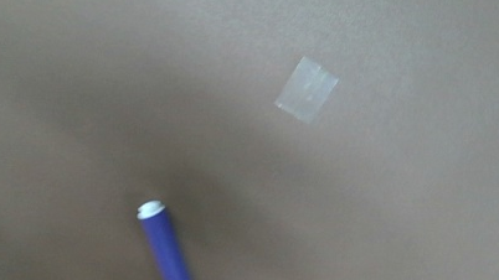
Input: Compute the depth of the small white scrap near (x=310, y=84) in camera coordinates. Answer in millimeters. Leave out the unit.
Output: 264
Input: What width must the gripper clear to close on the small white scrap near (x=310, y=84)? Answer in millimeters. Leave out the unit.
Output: 23
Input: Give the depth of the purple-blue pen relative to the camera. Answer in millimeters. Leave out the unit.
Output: 287
